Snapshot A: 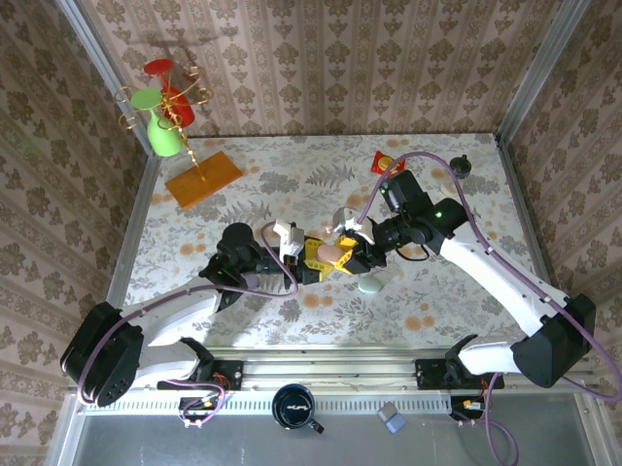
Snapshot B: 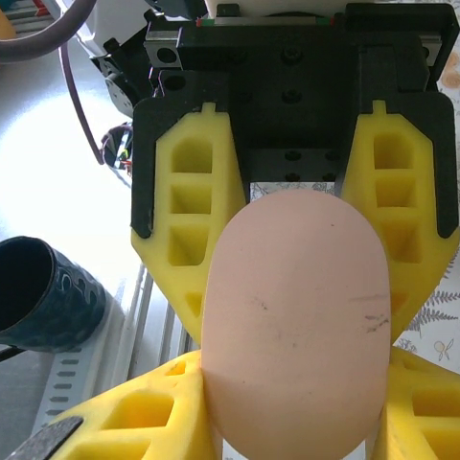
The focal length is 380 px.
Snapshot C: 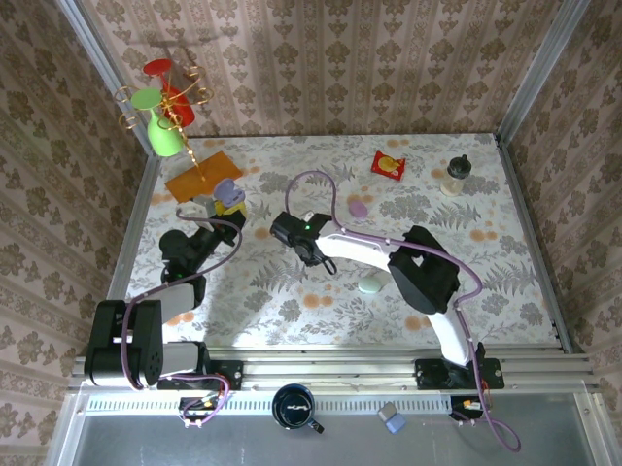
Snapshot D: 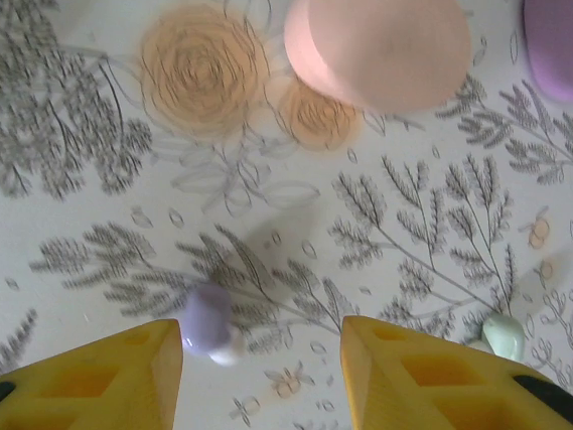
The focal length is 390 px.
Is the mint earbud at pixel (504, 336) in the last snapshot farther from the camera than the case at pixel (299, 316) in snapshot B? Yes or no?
yes
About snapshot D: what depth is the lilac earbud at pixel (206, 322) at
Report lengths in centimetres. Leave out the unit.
12.7
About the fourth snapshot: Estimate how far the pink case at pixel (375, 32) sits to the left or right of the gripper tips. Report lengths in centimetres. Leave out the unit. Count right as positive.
+3.3
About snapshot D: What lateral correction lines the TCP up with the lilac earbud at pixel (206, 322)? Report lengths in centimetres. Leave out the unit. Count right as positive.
-1.7
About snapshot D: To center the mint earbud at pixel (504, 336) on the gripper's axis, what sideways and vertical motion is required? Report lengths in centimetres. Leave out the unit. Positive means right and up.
+9.8, -4.8
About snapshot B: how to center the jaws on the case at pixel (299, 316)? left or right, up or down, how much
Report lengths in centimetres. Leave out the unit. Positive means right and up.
+0.1, +2.3
